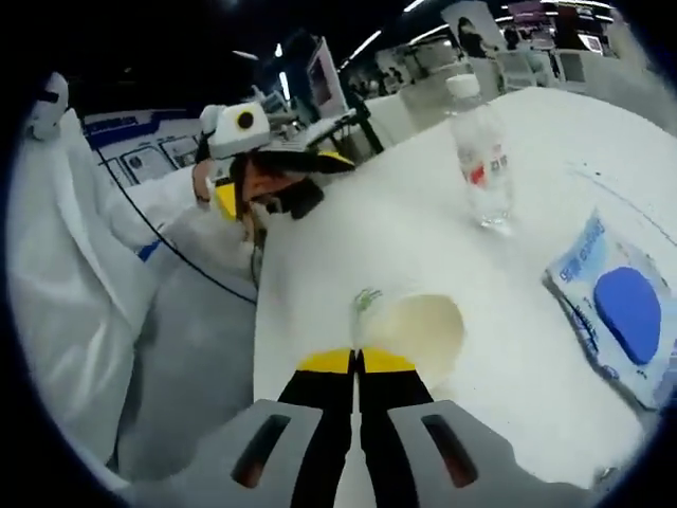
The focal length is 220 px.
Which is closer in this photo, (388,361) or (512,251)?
(388,361)

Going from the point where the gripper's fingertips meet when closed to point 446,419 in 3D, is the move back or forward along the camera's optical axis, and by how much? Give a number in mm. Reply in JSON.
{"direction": "back", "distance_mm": 81}

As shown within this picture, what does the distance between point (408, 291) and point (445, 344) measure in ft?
0.429

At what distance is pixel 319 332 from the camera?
263mm

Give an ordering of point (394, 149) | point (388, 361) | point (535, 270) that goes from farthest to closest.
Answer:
point (394, 149), point (535, 270), point (388, 361)

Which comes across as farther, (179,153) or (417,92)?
(417,92)

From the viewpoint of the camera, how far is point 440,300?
11.5 centimetres

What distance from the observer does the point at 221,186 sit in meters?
0.178

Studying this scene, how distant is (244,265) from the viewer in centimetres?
44.4

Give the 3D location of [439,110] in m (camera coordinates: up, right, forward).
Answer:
(2.476, 1.603, 3.271)

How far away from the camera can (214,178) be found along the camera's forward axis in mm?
193

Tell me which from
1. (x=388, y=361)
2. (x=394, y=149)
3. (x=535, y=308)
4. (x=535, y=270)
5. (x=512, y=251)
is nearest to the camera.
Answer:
(x=388, y=361)

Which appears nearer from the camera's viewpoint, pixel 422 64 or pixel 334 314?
pixel 334 314

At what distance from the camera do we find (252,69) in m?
3.275

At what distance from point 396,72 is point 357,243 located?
541.7cm

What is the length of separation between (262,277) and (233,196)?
0.970ft

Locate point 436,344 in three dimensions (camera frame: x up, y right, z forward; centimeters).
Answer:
(-5.5, 4.9, 11.3)

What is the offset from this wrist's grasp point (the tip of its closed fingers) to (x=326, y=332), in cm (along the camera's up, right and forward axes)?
(-4.9, -4.1, 13.1)

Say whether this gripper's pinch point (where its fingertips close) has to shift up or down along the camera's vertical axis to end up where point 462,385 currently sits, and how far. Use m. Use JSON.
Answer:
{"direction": "down", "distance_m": 0.060}

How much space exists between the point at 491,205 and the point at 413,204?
6.09 inches

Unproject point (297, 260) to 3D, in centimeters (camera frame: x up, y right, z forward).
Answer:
(-2.5, -9.9, 41.0)

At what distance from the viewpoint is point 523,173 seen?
0.267 meters

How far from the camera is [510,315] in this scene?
0.527 ft

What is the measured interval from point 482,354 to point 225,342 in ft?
1.117

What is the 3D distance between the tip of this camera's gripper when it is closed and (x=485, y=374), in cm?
11.2

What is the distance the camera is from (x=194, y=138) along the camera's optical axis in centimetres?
265.0

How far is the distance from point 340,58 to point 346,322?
5456 mm
